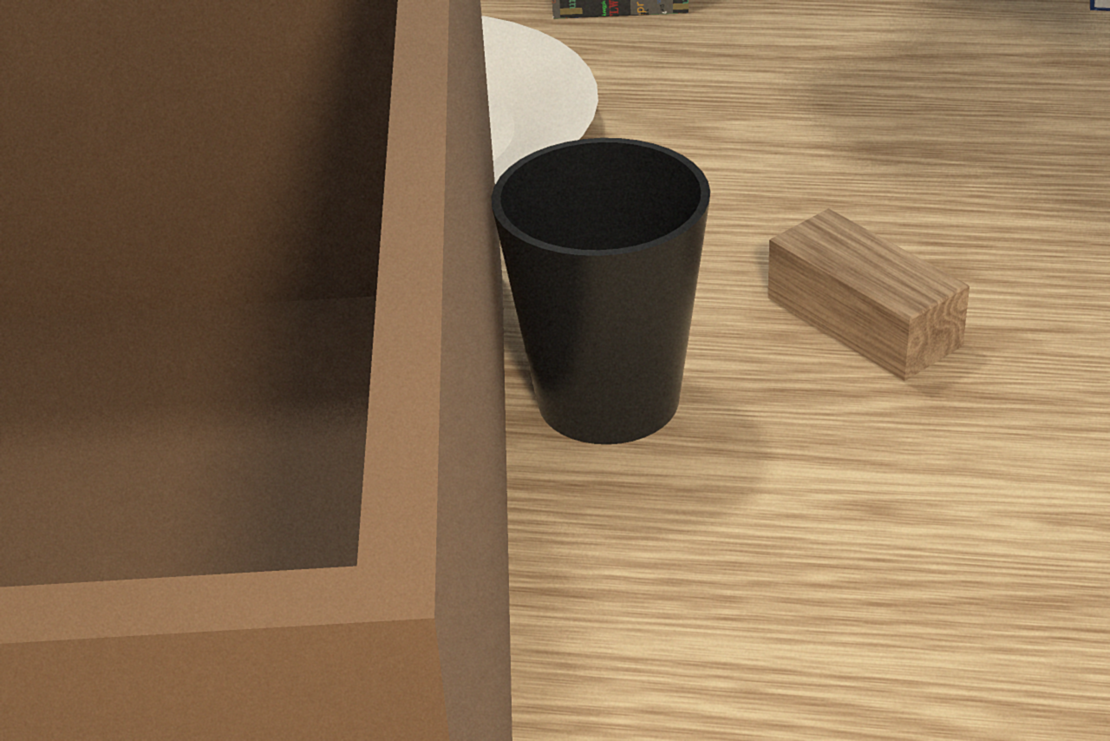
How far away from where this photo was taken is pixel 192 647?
25.9cm

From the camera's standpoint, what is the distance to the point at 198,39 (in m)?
0.630

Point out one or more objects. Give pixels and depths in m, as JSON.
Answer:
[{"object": "block", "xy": [867, 293], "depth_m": 0.642}]

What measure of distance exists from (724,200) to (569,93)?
0.301ft

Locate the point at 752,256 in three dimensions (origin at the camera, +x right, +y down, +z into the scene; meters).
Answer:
(0.076, -0.044, 0.712)

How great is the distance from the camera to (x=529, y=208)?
2.033 feet

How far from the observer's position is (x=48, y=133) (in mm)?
650

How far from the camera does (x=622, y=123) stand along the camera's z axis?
796mm

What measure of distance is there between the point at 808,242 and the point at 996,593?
16.1 centimetres

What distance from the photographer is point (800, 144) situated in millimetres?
776

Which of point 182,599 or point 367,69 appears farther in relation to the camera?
point 367,69

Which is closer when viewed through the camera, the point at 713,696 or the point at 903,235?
the point at 713,696

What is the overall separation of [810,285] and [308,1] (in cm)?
20.3

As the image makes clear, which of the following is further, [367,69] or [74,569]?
[367,69]

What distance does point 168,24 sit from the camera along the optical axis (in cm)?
62.6

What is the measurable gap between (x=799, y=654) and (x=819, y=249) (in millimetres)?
175

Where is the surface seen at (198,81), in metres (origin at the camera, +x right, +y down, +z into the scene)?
(-0.124, -0.100, 0.640)

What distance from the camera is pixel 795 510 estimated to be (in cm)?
59.6
